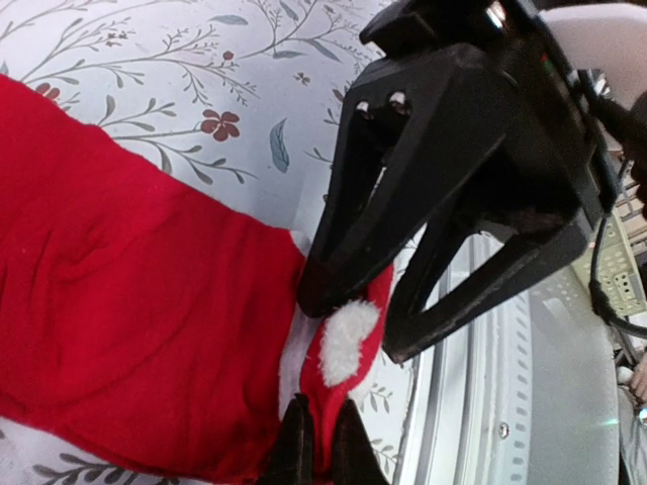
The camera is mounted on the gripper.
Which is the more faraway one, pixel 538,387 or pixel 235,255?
Pixel 538,387 sits farther back.

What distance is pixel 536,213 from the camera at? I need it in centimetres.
Somewhere near 9.6 cm.

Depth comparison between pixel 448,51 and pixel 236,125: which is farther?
Pixel 236,125 is further away.

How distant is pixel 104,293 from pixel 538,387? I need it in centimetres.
About 27.0 cm.

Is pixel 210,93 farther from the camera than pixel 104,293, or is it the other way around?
Pixel 210,93, it's more distant.

